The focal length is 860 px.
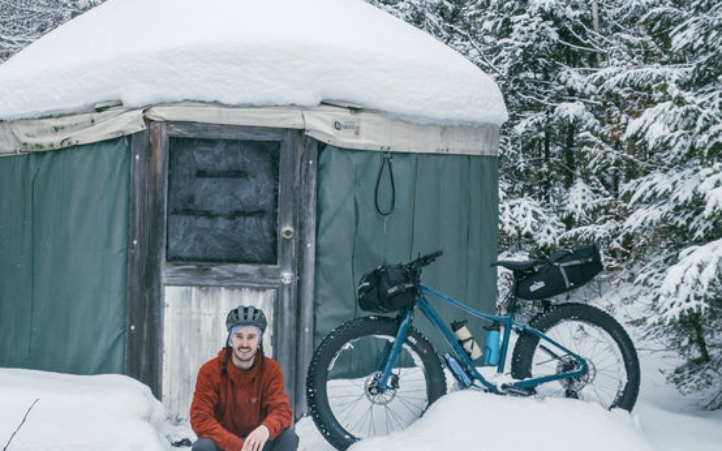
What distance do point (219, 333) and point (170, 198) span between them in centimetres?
78

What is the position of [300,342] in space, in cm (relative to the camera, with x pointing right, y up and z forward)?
(-32, -62, 458)

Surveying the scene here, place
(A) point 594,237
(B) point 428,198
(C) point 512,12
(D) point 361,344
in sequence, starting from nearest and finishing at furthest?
(D) point 361,344
(B) point 428,198
(A) point 594,237
(C) point 512,12

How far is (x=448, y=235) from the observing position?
16.7 feet

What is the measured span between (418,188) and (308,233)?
0.73 m

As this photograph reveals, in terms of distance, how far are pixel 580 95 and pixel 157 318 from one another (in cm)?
570

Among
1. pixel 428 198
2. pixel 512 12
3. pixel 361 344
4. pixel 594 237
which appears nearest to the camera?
pixel 361 344

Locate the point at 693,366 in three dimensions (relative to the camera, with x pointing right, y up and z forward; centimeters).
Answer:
(201, -85, 547)

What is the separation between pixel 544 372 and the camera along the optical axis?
437 cm

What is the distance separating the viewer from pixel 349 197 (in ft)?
15.3

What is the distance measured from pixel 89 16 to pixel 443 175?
8.35 feet

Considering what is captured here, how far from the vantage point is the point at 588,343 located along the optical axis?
4310 millimetres

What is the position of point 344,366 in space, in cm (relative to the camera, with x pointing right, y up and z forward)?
(-9, -73, 448)

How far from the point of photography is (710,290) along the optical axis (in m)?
4.84

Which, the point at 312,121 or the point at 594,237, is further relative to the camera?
the point at 594,237

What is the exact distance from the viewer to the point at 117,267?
4.49 metres

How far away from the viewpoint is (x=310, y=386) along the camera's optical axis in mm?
3884

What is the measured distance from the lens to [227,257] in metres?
4.72

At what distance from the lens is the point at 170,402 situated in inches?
179

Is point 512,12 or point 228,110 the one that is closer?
point 228,110

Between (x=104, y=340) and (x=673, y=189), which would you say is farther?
(x=673, y=189)

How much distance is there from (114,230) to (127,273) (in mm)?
240

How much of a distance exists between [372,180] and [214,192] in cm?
87
